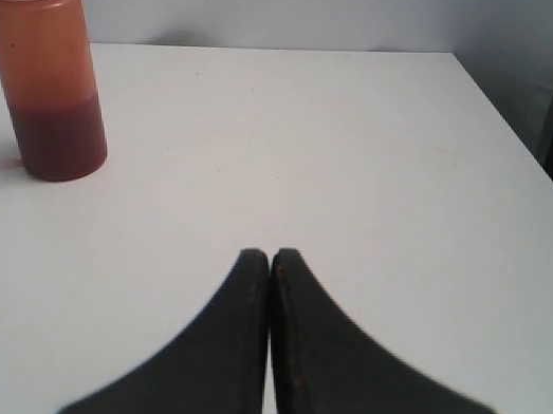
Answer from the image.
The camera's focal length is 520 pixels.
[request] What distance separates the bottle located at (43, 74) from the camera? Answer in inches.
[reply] 14.8 in
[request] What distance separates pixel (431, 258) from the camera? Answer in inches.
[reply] 15.2 in
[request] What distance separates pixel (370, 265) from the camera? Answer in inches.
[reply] 14.8 in
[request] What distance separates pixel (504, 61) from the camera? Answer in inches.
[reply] 27.8 in
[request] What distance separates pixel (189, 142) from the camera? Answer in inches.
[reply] 19.5 in
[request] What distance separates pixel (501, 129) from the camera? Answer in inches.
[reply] 21.5 in
